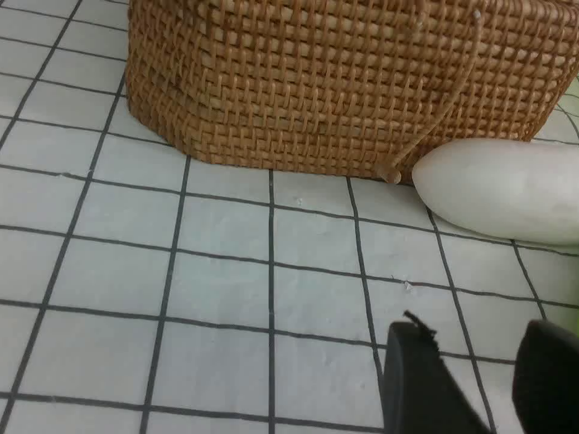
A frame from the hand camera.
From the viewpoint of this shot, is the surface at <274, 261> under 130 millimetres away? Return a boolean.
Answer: false
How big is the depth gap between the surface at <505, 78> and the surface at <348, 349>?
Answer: ~58 millimetres
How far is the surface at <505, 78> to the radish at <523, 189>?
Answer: ~63 millimetres
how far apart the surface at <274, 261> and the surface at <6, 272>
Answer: ~123 millimetres
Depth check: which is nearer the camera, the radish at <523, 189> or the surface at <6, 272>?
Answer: the surface at <6, 272>
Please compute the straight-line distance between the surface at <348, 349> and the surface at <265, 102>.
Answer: ~135 millimetres
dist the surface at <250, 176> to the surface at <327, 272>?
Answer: ~77 millimetres
